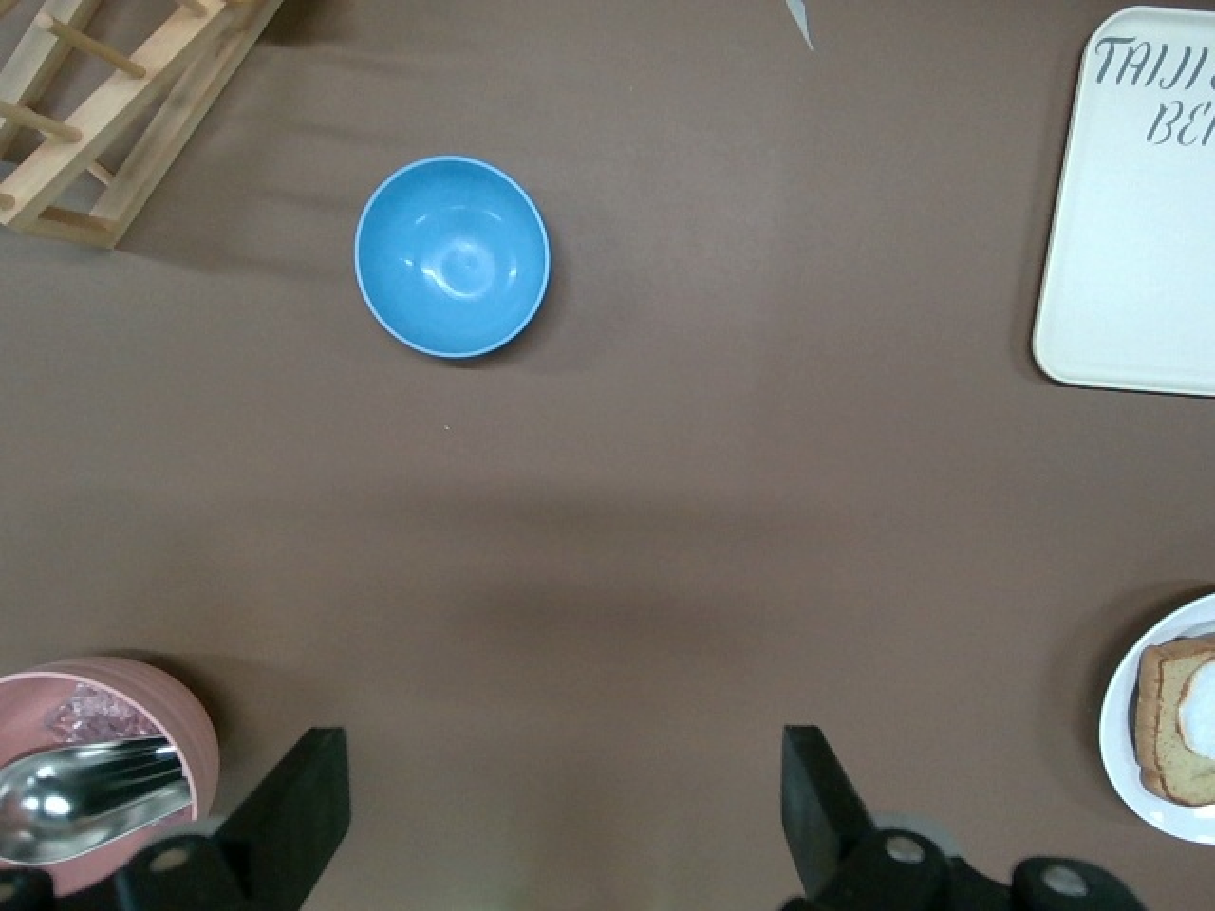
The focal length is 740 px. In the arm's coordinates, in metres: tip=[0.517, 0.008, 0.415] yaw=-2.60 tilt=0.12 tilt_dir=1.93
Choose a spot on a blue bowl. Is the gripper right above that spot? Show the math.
Blue bowl: at (448, 238)
Going straight down, the gripper lands at: (611, 434)
Error right in the picture ≈ -0.116 m
Error up in the picture ≈ 0.149 m
Picture right, in the arm's axes = (cos(yaw), sin(yaw)) = (cos(-2.60), sin(-2.60)) = (-0.857, -0.516)
Picture up, in the arm's axes = (-sin(yaw), cos(yaw)) = (0.516, -0.857)
Move = error right × picture right + error up × picture up = -0.116 × (-0.857, -0.516) + 0.149 × (0.516, -0.857) = (0.176, -0.068) m
New position = tip + move = (0.517, 0.008) + (0.176, -0.068) = (0.693, -0.060) m
Length of the move = √(0.176² + (-0.068)²) = 0.189 m
Lined up (within 0.02 m)? 0.189 ≥ 0.02, so no
